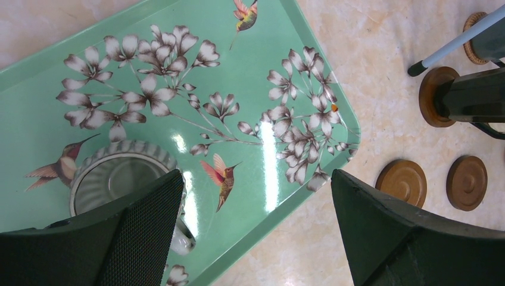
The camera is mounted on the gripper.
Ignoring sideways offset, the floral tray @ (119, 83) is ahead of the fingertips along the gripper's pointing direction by 14.6 centimeters.
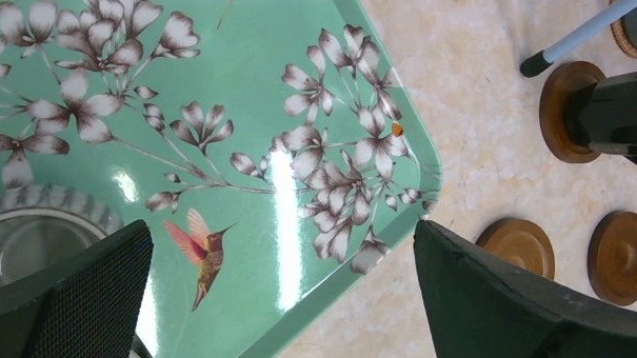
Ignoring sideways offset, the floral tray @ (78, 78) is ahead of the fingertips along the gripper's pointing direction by 15.3 centimeters.
